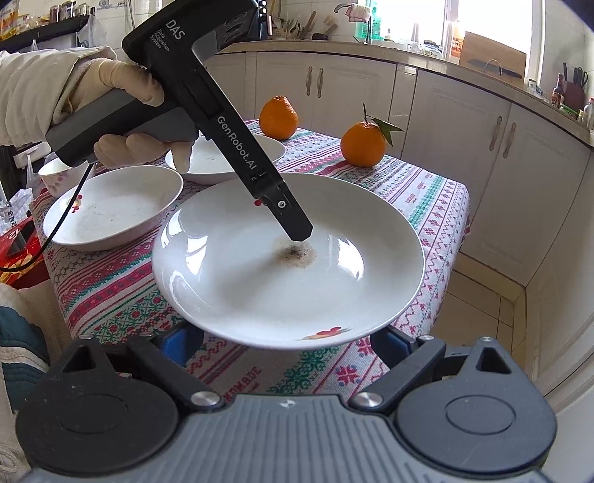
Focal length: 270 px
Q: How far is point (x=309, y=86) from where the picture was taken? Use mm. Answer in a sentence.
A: It's 1122 mm away.
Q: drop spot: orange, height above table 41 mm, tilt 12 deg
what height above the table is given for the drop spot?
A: the height given is 41 mm.
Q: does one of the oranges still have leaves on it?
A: yes, one of them has green leaves at its stem.
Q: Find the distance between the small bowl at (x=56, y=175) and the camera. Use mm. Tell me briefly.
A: About 282 mm from the camera.
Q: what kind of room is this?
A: it looks like a kitchen with cabinets along the walls.
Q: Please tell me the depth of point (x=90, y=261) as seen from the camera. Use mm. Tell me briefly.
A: Estimated at 229 mm.
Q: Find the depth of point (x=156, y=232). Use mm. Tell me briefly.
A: About 276 mm from the camera.
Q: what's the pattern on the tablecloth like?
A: it has bands of pink, green and blue decorative motifs on white.
